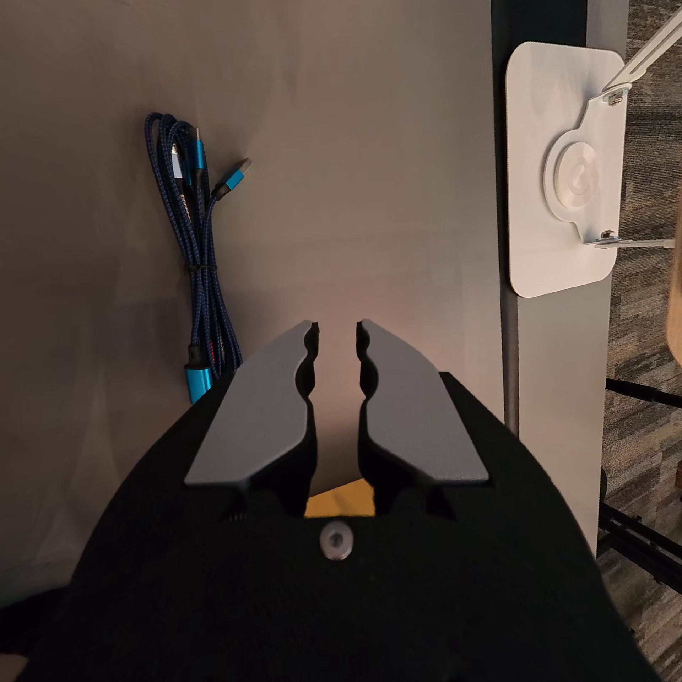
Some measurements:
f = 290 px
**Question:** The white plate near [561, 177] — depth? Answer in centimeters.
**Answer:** 28.0

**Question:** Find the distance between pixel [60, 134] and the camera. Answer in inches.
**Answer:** 6.5

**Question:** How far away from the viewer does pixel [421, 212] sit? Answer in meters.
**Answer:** 0.249

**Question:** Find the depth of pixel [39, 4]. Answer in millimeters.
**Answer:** 153

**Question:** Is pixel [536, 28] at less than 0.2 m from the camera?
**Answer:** No.

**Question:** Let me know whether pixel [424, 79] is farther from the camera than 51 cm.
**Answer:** No.

